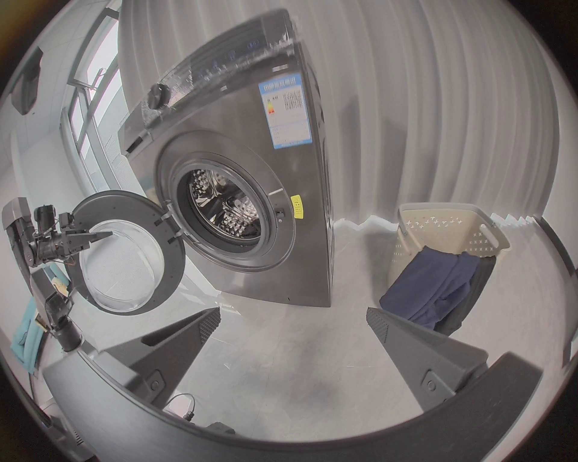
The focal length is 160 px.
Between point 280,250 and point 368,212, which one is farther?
point 368,212

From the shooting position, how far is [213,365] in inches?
18.35

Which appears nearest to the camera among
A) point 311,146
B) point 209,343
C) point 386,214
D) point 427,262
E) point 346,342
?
point 311,146

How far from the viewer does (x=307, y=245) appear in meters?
0.384

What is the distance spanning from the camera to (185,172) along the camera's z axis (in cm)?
33.0

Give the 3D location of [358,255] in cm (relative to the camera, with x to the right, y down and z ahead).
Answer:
(35.8, 13.2, 77.7)

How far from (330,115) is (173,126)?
0.667 m

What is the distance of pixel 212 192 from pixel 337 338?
84.5cm

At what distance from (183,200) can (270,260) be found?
339 millimetres

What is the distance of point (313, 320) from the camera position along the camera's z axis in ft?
1.879

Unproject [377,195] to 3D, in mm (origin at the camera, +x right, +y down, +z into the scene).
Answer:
(524, -212, 852)

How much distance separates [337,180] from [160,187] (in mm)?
814

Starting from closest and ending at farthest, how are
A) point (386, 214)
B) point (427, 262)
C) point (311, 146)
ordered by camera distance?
point (311, 146)
point (427, 262)
point (386, 214)

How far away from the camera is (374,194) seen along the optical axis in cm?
85.1

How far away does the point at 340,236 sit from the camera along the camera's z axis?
0.921 meters

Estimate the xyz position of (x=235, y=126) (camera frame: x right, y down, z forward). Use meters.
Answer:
(-0.097, -0.186, 0.238)

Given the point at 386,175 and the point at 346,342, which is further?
the point at 386,175

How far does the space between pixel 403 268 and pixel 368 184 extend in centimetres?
53.2

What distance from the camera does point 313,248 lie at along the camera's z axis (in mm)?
385

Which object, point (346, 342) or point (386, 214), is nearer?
point (346, 342)

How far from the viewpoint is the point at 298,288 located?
52.6 cm

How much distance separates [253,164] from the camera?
0.948ft

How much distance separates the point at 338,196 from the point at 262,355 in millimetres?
880
